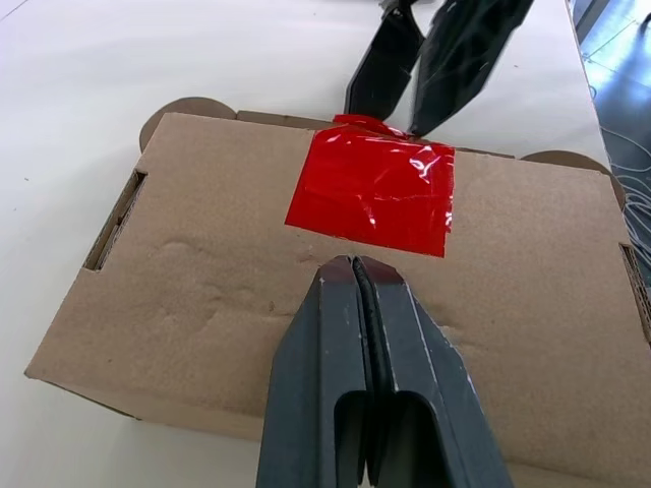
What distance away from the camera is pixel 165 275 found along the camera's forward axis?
0.332 ft

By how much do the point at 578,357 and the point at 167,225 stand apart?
0.357 ft

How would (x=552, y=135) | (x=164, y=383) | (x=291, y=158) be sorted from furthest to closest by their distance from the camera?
1. (x=552, y=135)
2. (x=291, y=158)
3. (x=164, y=383)

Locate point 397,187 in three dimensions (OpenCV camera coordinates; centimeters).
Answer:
(2.0, -1.6, 11.4)

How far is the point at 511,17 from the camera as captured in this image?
13.3 centimetres

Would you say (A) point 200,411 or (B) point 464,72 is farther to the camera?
(B) point 464,72

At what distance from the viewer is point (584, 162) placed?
0.145 m

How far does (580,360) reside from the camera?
0.300 feet

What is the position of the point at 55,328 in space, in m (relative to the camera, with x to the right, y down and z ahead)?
(-0.062, 0.019, 0.092)

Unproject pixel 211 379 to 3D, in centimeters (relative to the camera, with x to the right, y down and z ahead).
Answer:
(-2.4, 2.9, 8.5)

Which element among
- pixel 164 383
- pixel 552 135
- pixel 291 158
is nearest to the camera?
pixel 164 383

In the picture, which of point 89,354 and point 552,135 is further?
point 552,135

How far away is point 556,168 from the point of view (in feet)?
0.389

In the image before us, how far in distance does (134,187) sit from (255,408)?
0.075m

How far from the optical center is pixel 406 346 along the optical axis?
63 mm

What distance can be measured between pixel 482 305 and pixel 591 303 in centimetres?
2.7

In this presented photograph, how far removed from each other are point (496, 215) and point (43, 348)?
0.119m

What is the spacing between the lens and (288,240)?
0.106 metres

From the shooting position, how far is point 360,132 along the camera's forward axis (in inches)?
4.86

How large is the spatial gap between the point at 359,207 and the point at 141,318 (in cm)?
6.2

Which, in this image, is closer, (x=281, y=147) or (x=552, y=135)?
(x=281, y=147)

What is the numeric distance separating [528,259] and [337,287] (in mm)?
56

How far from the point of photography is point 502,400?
0.086m
